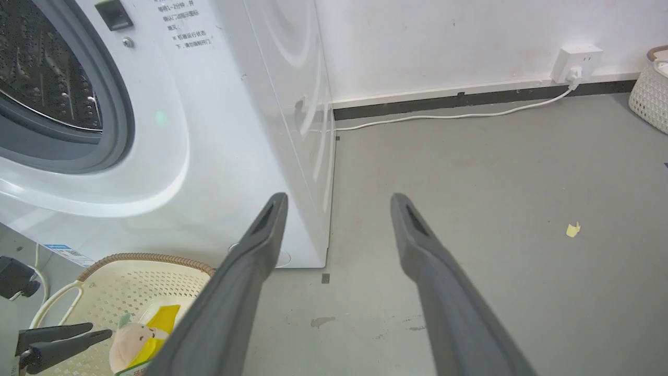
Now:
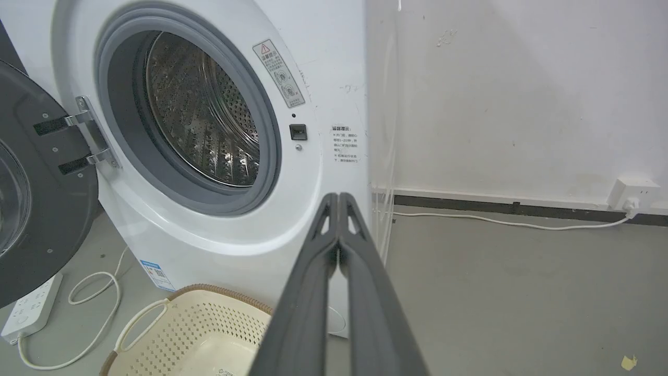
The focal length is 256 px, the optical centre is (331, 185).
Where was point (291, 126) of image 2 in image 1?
[99, 7]
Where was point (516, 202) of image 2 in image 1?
[461, 93]
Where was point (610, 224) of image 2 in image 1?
[553, 100]
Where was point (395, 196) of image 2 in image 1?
[335, 111]
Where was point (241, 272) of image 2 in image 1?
[155, 231]
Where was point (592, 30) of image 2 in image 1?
out of view
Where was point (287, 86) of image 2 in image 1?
out of view
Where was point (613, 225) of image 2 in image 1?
[556, 100]
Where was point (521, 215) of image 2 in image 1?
[466, 106]
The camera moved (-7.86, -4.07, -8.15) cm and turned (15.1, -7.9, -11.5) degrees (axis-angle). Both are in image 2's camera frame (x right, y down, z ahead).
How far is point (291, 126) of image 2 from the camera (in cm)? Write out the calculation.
Same point in image 1: (99, 7)
Lens distortion: too large to triangulate
Depth by eye ≈ 33.8 cm
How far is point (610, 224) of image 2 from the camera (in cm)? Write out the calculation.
Same point in image 1: (553, 100)
Lens distortion: too large to triangulate
Depth by eye ≈ 73.6 cm
